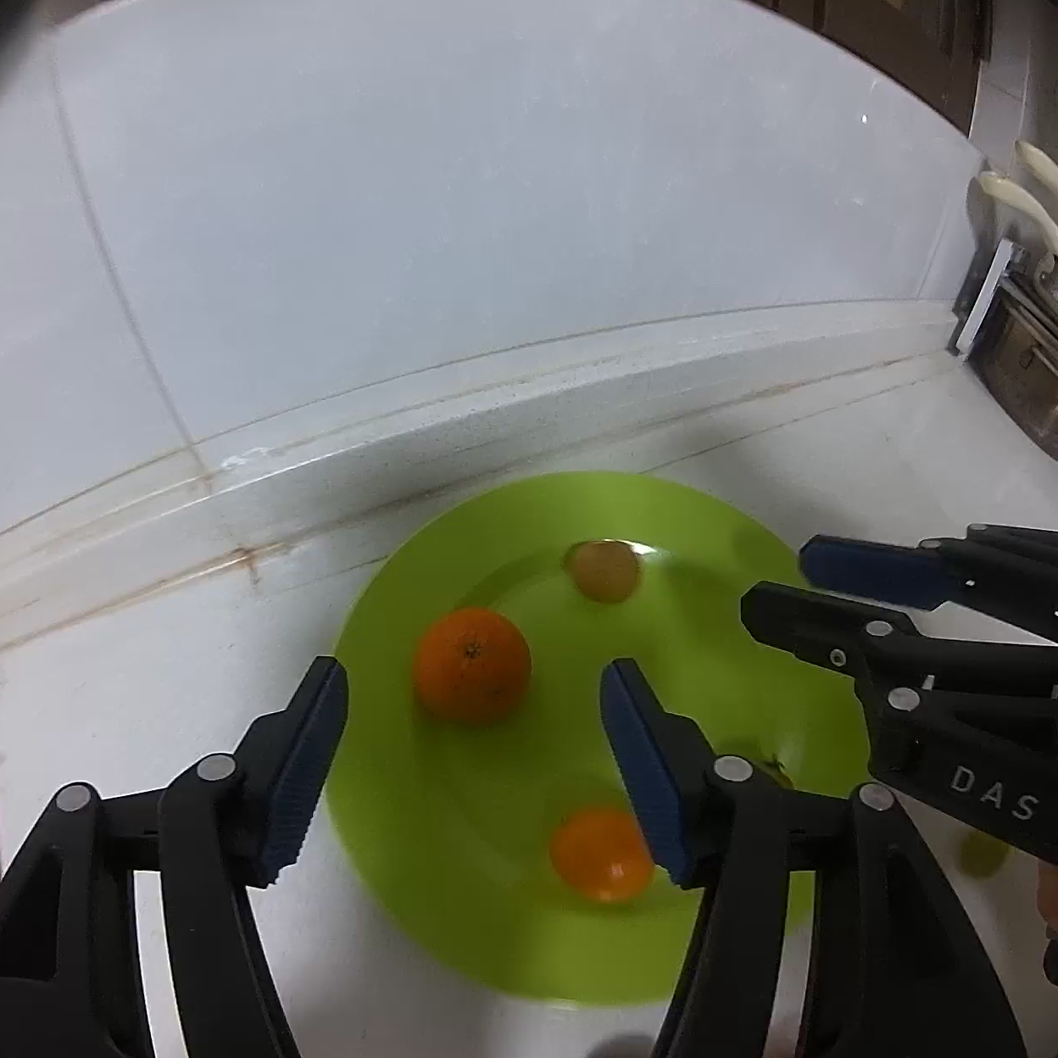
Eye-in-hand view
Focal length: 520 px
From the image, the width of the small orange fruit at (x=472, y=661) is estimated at 0.040 metres.
